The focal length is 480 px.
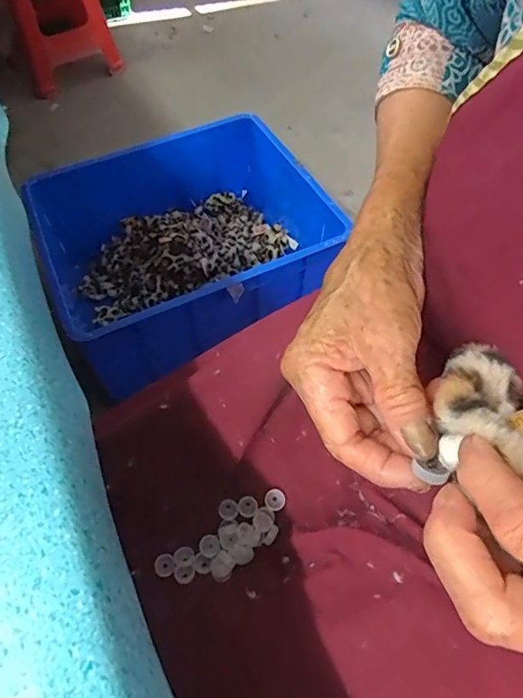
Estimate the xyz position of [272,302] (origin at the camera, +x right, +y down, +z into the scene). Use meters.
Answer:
(0.020, -0.096, 0.953)

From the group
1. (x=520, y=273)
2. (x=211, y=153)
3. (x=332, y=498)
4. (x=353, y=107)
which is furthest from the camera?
(x=353, y=107)

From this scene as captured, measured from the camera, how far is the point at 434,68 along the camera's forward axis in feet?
0.945

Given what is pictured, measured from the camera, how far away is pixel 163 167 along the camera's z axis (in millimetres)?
1151

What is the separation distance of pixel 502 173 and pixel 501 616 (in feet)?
0.531

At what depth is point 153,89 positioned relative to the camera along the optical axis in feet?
5.868

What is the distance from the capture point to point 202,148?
1178mm

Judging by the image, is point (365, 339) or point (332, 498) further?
point (332, 498)

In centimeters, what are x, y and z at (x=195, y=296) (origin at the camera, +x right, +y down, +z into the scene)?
(-12.1, -9.8, 86.8)

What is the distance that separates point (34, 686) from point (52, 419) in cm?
11.0

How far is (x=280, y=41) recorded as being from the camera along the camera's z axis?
1.853 m

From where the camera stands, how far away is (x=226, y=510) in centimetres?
42.0

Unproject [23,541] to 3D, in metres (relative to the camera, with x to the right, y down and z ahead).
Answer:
(-0.104, 0.083, 0.216)

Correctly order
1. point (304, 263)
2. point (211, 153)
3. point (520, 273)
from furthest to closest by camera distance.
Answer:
point (211, 153)
point (304, 263)
point (520, 273)

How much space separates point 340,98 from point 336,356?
5.962 feet

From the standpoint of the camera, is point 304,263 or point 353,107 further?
point 353,107

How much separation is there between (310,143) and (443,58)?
4.839 ft

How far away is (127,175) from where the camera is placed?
3.626 feet

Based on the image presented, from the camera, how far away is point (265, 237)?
1263 mm

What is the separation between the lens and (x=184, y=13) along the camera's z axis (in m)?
2.009

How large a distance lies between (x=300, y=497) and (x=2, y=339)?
26.5cm

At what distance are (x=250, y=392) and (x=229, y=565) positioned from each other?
0.140m

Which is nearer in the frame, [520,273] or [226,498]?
[520,273]
